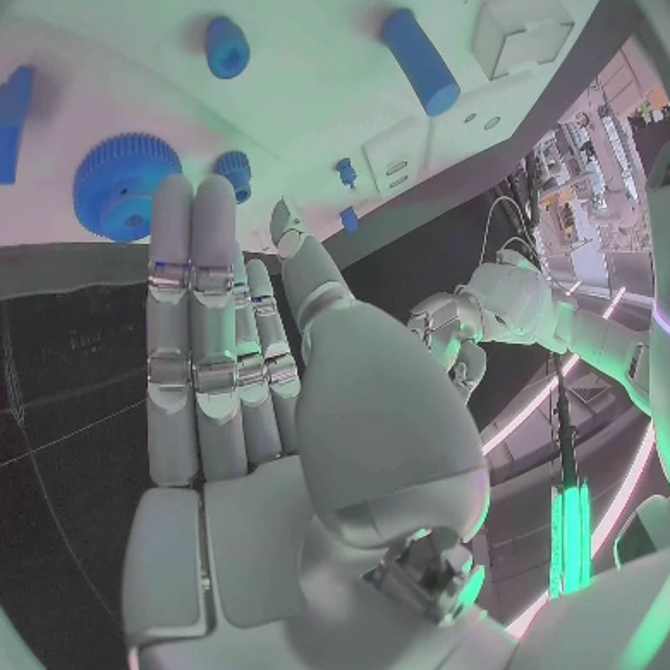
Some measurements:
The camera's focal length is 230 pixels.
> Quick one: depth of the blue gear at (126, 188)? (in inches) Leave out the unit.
2.8
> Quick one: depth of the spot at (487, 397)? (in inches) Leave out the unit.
47.8
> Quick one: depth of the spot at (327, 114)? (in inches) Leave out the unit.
4.6
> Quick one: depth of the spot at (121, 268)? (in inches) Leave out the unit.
6.0
